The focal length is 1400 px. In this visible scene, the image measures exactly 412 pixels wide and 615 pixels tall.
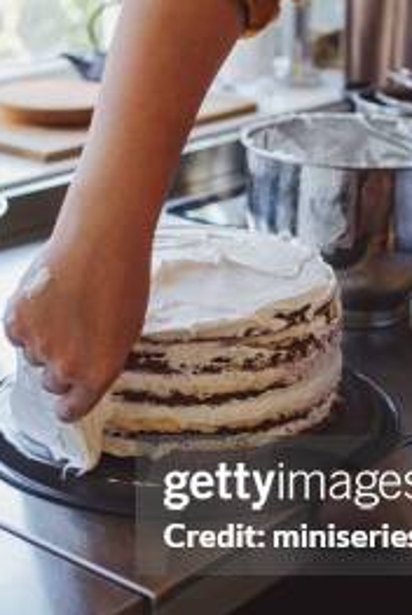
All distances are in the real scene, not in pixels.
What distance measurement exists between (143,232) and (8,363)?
1.17 feet

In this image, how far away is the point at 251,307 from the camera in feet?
3.31

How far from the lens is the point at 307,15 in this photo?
85.6 inches

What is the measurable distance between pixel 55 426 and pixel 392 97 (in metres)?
1.11

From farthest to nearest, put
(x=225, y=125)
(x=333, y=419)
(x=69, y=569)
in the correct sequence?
(x=225, y=125), (x=333, y=419), (x=69, y=569)

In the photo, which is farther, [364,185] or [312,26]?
[312,26]

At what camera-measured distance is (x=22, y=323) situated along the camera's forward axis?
0.90 metres

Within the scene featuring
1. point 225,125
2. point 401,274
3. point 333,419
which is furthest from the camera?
point 225,125

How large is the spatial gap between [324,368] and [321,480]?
0.09 m

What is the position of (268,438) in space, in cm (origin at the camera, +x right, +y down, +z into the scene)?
(5, 10, 102)

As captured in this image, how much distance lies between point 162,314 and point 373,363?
0.32 m

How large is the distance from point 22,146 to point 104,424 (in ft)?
2.56

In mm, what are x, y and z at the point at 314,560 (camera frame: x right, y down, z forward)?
(78, 182, 1013)

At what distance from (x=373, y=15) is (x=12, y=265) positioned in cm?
98

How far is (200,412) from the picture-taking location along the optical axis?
100cm

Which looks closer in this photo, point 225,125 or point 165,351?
point 165,351

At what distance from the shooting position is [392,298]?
4.36ft

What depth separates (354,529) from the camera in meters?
1.05

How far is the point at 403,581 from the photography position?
1.36 meters

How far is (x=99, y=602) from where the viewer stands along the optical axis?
2.80 ft

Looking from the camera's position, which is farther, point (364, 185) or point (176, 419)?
point (364, 185)

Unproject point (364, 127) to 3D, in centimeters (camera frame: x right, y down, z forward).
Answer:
(16, -18, 142)

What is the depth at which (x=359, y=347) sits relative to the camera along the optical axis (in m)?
1.31
